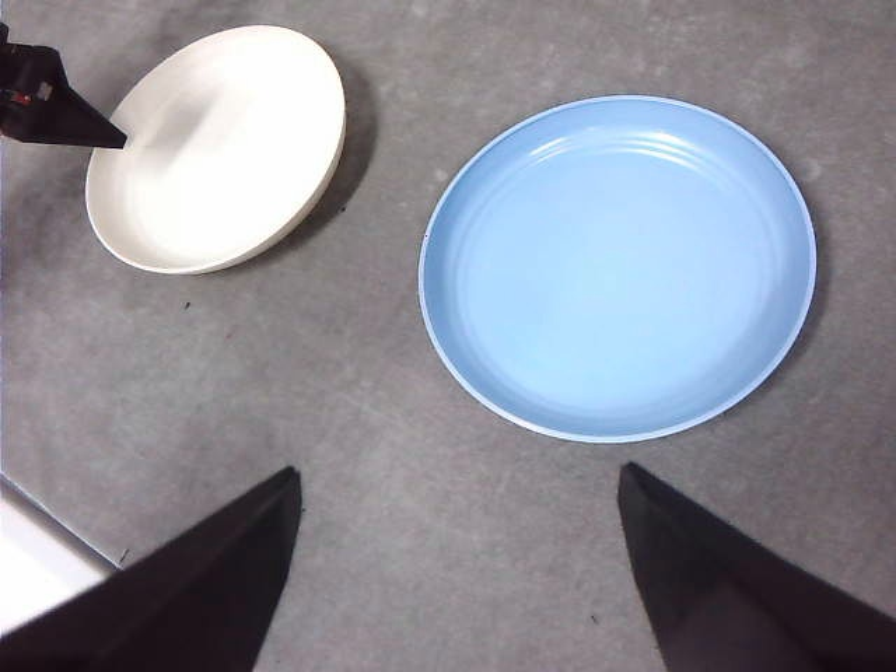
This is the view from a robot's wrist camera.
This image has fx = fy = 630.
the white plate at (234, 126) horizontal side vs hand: Left
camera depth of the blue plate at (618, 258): 347 mm
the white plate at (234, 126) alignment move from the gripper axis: 165 mm left, 46 mm up
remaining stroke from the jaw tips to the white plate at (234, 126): 384 mm
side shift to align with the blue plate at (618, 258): 87 mm right
